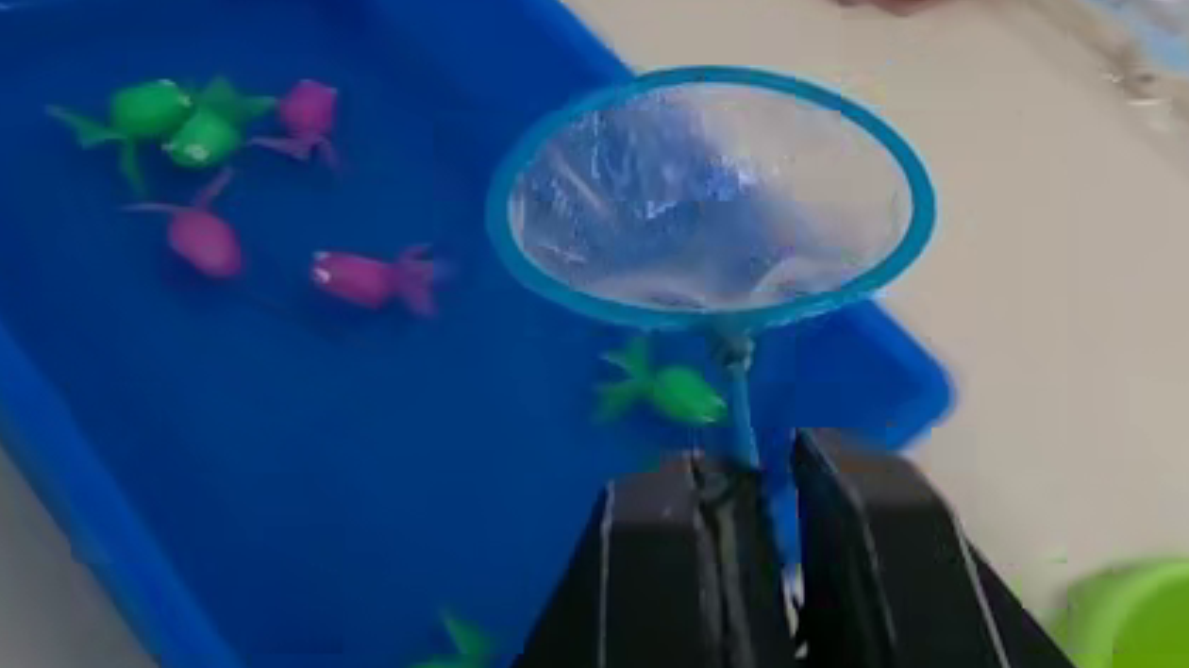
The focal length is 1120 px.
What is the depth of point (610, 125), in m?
0.20
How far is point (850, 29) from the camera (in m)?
0.54
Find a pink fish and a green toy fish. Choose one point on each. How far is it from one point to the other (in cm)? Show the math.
Pink fish: pixel (355, 278), depth: about 32.7 cm
Green toy fish: pixel (210, 131), depth: about 33.6 cm
Offset across the image: about 6.6 cm
Depth offset = 33.6 - 32.7 = 0.9 cm
Straight-line distance = sqrt(offset across the image^2 + depth offset^2) = sqrt(6.6^2 + 0.9^2) = 6.7 cm
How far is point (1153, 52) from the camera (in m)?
0.60
